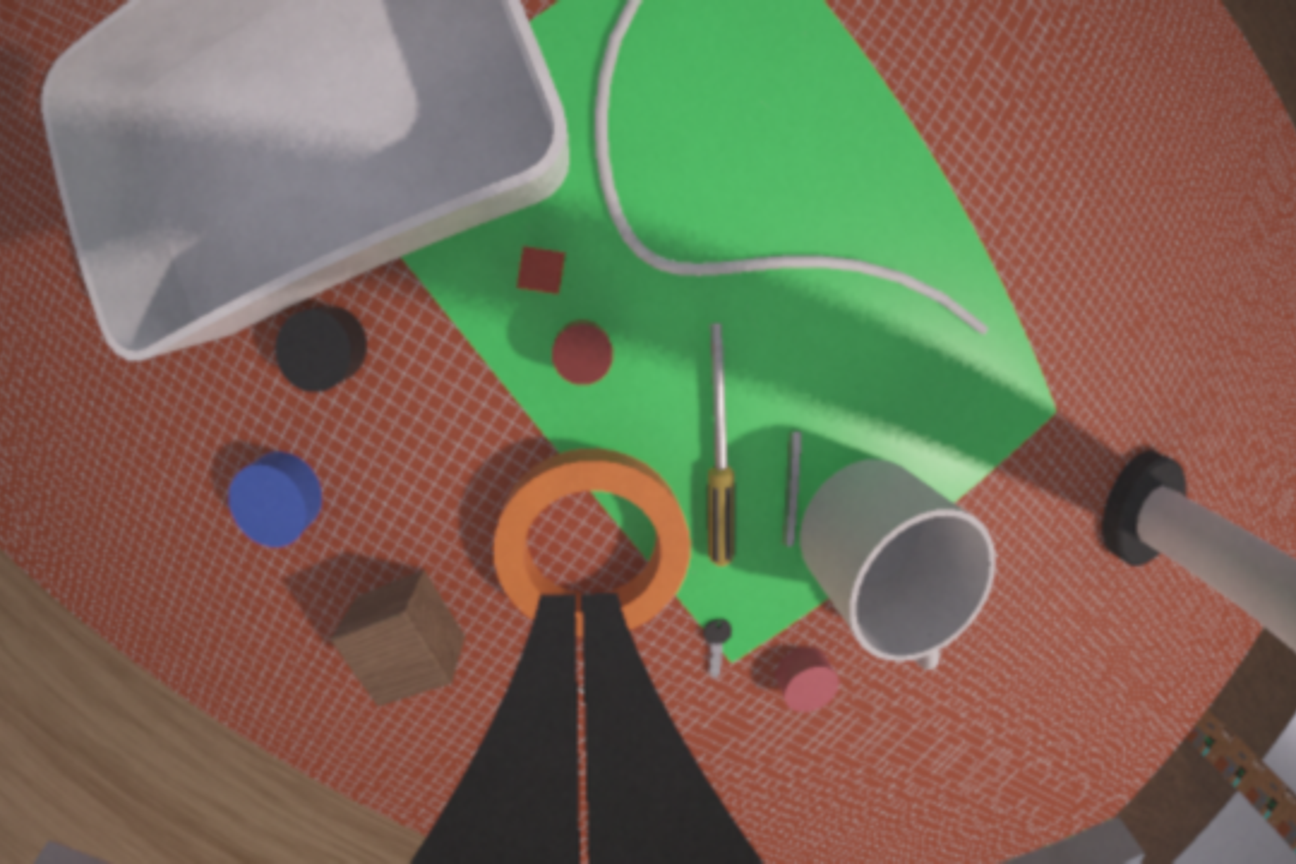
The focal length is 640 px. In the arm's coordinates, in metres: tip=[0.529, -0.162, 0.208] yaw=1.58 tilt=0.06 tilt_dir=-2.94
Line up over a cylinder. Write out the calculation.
Cylinder: pixel (582, 351)
Spot straight below the gripper: (577, 361)
Offset right in the image ≈ 0.002 m
Offset up in the image ≈ 0.005 m
Image right, in the arm's axes = (cos(yaw), sin(yaw)) = (cos(1.58), sin(1.58)) = (-0.009, 1.000)
Image up, in the arm's axes = (-sin(yaw), cos(yaw)) = (-1.000, -0.009)
Move = offset right * image right + offset up * image up = 0.002 * (-0.009, 1.000) + 0.005 * (-1.000, -0.009) = (-0.005, 0.002) m
Target = tip + move = (0.529, -0.162) + (-0.005, 0.002) = (0.524, -0.160) m
Distance to move = sqrt((-0.005)^2 + 0.002^2) = 0.005 m
Lined up before moving (within 0.02 m)? 0.005 < 0.02, so yes
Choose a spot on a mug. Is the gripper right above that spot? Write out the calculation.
Mug: pixel (910, 572)
Spot straight below the gripper: (577, 361)
Offset right in the image ≈ 0.207 m
Offset up in the image ≈ -0.136 m
Image right, in the arm's axes = (cos(yaw), sin(yaw)) = (cos(1.58), sin(1.58)) = (-0.009, 1.000)
Image up, in the arm's axes = (-sin(yaw), cos(yaw)) = (-1.000, -0.009)
Move = offset right * image right + offset up * image up = 0.207 * (-0.009, 1.000) + (-0.136) * (-1.000, -0.009) = (0.134, 0.208) m
Target = tip + move = (0.529, -0.162) + (0.134, 0.208) = (0.663, 0.046) m
Distance to move = sqrt(0.134^2 + 0.208^2) = 0.247 m
Lined up (within 0.02 m)? 0.247 >= 0.02, so no
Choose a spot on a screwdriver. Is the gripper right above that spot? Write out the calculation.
Screwdriver: pixel (721, 469)
Spot straight below the gripper: (577, 361)
Offset right in the image ≈ 0.076 m
Offset up in the image ≈ -0.064 m
Image right, in the arm's axes = (cos(yaw), sin(yaw)) = (cos(1.58), sin(1.58)) = (-0.009, 1.000)
Image up, in the arm's axes = (-sin(yaw), cos(yaw)) = (-1.000, -0.009)
Move = offset right * image right + offset up * image up = 0.076 * (-0.009, 1.000) + (-0.064) * (-1.000, -0.009) = (0.063, 0.077) m
Target = tip + move = (0.529, -0.162) + (0.063, 0.077) = (0.592, -0.085) m
Distance to move = sqrt(0.063^2 + 0.077^2) = 0.099 m
Lined up (within 0.02 m)? 0.099 >= 0.02, so no
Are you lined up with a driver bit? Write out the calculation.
Driver bit: pixel (793, 486)
Spot straight below the gripper: (577, 361)
Offset right in the image ≈ 0.121 m
Offset up in the image ≈ -0.077 m
Image right, in the arm's axes = (cos(yaw), sin(yaw)) = (cos(1.58), sin(1.58)) = (-0.009, 1.000)
Image up, in the arm's axes = (-sin(yaw), cos(yaw)) = (-1.000, -0.009)
Move = offset right * image right + offset up * image up = 0.121 * (-0.009, 1.000) + (-0.077) * (-1.000, -0.009) = (0.076, 0.122) m
Target = tip + move = (0.529, -0.162) + (0.076, 0.122) = (0.605, -0.040) m
Distance to move = sqrt(0.076^2 + 0.122^2) = 0.144 m
Lined up (within 0.02 m)? 0.144 >= 0.02, so no
